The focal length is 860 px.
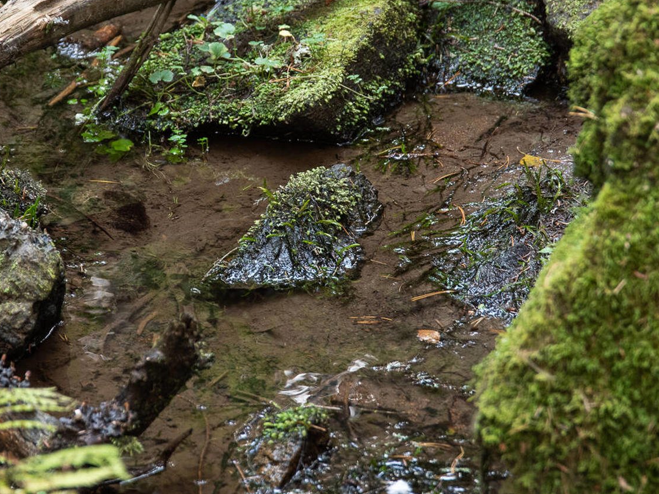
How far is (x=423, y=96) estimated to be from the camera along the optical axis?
5539 millimetres

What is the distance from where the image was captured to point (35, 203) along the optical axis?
4373mm

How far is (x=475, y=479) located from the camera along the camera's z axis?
10.00 feet

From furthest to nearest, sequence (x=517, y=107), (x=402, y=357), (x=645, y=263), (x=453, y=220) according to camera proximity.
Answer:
1. (x=517, y=107)
2. (x=453, y=220)
3. (x=402, y=357)
4. (x=645, y=263)

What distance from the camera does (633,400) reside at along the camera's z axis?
2.37 m

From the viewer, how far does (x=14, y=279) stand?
360 cm

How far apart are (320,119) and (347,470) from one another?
2445mm

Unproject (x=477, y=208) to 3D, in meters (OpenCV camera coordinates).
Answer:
(0.75, -0.20, 4.48)

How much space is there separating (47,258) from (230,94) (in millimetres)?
1957

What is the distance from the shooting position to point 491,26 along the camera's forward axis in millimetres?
5814

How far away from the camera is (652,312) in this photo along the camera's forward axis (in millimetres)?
2395

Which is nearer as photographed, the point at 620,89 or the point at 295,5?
the point at 620,89

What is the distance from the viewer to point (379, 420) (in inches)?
132

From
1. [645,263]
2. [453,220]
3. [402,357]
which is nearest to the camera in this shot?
[645,263]

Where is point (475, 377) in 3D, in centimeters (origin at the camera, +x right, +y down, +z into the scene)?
(56, 51, 347)

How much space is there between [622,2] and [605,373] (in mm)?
1244

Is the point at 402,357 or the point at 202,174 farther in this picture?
the point at 202,174

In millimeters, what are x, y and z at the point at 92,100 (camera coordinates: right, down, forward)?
(-1537, -953, 5417)

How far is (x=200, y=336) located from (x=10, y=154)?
2240 millimetres

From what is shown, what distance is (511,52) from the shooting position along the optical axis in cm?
560

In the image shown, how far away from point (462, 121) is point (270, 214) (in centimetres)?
155

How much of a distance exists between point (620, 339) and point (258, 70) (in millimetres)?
3465

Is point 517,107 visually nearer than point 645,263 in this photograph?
No
